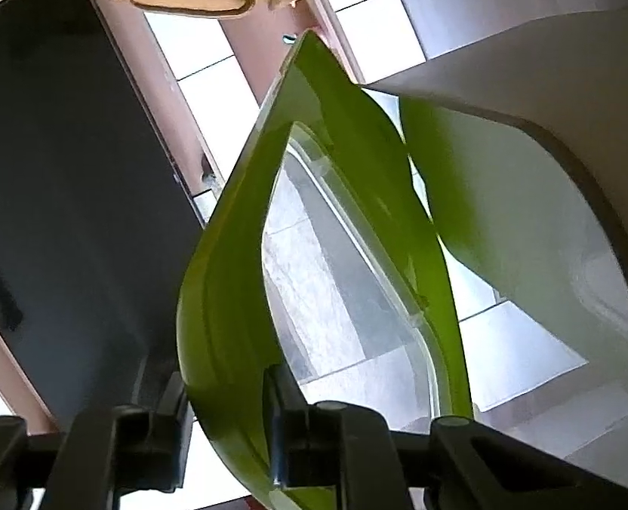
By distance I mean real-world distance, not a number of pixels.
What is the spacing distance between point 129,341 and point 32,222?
0.607m

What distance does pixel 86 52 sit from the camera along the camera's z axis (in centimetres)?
175.1

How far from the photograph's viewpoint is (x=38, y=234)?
1.974 meters

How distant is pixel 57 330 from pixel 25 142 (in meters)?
0.776

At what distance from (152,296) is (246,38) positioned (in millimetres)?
1025

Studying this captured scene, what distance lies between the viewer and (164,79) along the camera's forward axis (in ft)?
6.082

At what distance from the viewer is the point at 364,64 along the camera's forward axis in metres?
1.733

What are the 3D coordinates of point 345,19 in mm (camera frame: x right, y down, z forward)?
(116, -732, 1678)

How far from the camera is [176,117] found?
190.6 centimetres

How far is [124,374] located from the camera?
2.207 metres

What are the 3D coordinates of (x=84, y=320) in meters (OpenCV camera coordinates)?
(-0.899, 0.261, 2.110)

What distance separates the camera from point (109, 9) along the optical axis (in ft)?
5.701

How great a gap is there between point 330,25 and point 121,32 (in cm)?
71.7

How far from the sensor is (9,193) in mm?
1906

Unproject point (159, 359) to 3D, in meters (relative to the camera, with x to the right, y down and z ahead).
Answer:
(-0.611, 0.421, 2.192)

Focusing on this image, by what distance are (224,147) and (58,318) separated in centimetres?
99.1

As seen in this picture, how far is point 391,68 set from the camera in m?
1.742
